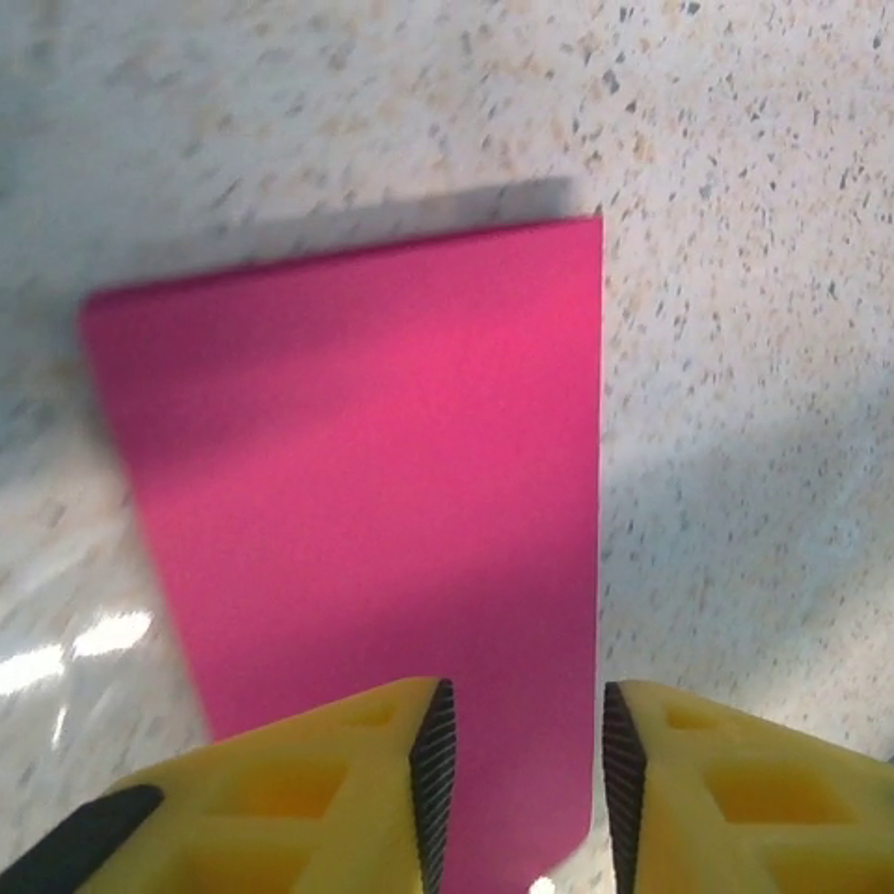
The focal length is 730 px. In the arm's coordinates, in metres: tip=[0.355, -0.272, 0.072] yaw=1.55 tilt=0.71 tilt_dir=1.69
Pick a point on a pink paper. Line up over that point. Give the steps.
Pink paper: at (356, 433)
Where the gripper would land: (331, 543)
Offset right in the image ≈ 0.007 m
Offset up in the image ≈ 0.020 m
Image right, in the arm's axes = (cos(yaw), sin(yaw)) = (cos(1.55), sin(1.55)) = (0.021, 1.000)
Image up, in the arm's axes = (-sin(yaw), cos(yaw)) = (-1.000, 0.021)
Move = offset right × image right + offset up × image up = 0.007 × (0.021, 1.000) + 0.020 × (-1.000, 0.021) = (-0.020, 0.007) m
New position = tip + move = (0.355, -0.272) + (-0.020, 0.007) = (0.335, -0.265) m
Length of the move = √((-0.020)² + 0.007²) = 0.021 m
Lined up to begin with (within 0.02 m)? 0.021 ≥ 0.02, so no
